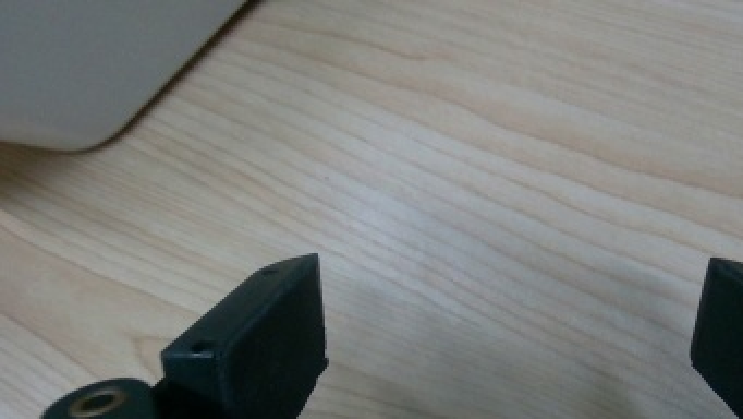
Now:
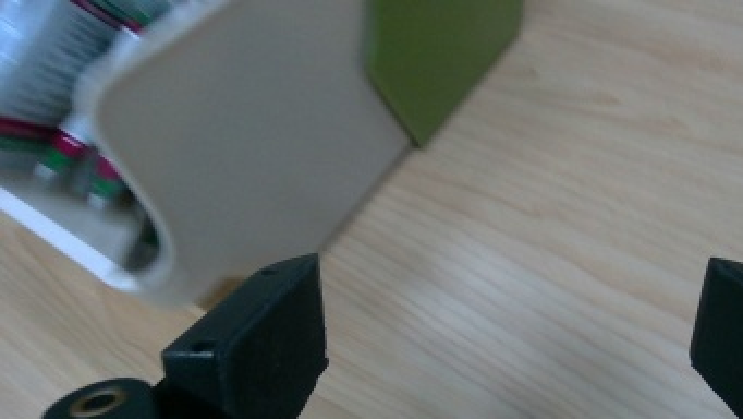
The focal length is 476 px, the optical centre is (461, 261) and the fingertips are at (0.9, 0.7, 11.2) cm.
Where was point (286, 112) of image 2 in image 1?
out of view
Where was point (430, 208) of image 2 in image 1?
[287, 60]
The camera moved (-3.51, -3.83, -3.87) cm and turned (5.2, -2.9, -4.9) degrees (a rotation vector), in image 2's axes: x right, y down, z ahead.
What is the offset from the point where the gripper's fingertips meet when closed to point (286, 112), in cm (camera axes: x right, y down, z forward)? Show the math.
In image 1: out of view, so can't triangulate
Depth ≈ 15.4 cm
Right of the camera = (x − centre x) × depth / focal length = (286 − 461) × 15.4 / 476 = -5.7 cm
Down from the camera = (y − centre y) × depth / focal length = (112 − 261) × 15.4 / 476 = -4.8 cm
Offset = (right, down, depth) − fingertips = (-5.7, -4.8, 15.4) − (0.9, 0.7, 11.2) = (-6.6, -5.5, 4.2) cm
If I closed now, would that point be between the fingertips? no
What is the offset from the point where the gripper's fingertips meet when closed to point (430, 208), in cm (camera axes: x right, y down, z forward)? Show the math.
In image 1: (287, 60)
Lens distortion: small
With the camera's turn undone = (287, 60) rotated by (-5.2, 2.9, 4.9) degrees = (334, 100)
Parallax in y = 100 − 208 = -108 px
Pixels from centre = 100 − 261 = -161 px
Depth = (focal length × move down − pixels from centre × move ahead) / parallax = (476 × (-3.83) − (-161) × (-3.87)) / (-108) = (-1823.08 − 623.07) / (-108) = -2446.15 / (-108) = 22.6 cm
Right of the camera = (x − centre x) × depth / focal length = (430 − 461) × 22.6 / 476 = -1.5 cm
Down from the camera = (y − centre y) × depth / focal length = (208 − 261) × 22.6 / 476 = -2.5 cm
Offset = (right, down, depth) − fingertips = (-1.5, -2.5, 22.6) − (0.9, 0.7, 11.2) = (-2.4, -3.2, 11.4) cm
If I closed now, would that point be between the fingertips? no
